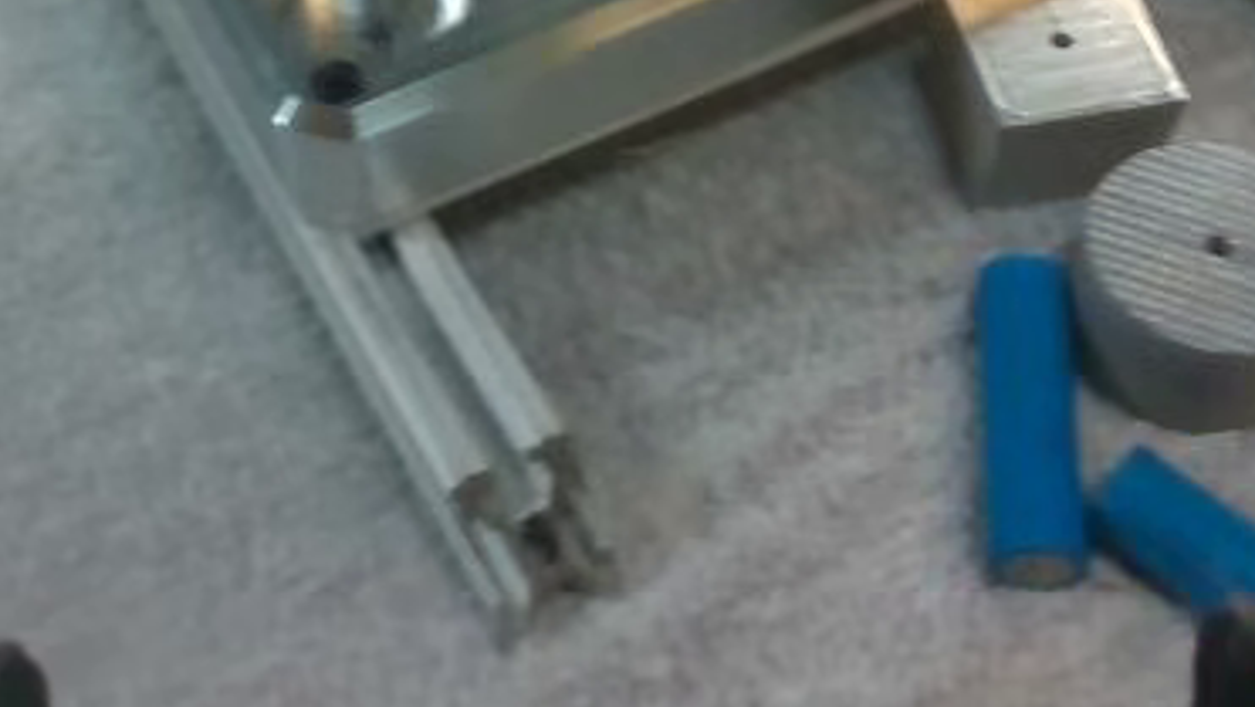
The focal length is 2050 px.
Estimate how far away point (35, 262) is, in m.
0.430
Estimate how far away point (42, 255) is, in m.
0.431
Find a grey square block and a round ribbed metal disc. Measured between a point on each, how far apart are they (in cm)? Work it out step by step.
Grey square block: at (1053, 79), depth ≈ 42.0 cm
Round ribbed metal disc: at (1212, 265), depth ≈ 39.2 cm
Difference in the image plane ≈ 4.3 cm
Depth difference = 42.0 - 39.2 = 2.8 cm
Straight-line distance = √(difference in the image plane² + depth difference²) = √(4.3² + 2.8²) = 5.1 cm
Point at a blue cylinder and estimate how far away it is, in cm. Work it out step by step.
Location: (1023, 309)
Edge pixels: (1022, 257), (1039, 588)
Apparent span = √((1039 - 1022)² + (588 - 257)²) = 331 px
Physical span ≈ 6.6 cm
Distance from the camera = focal length × physical span / apparent span = 2050 × 6.6 / 331 = 40.9 cm
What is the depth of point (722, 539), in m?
0.387
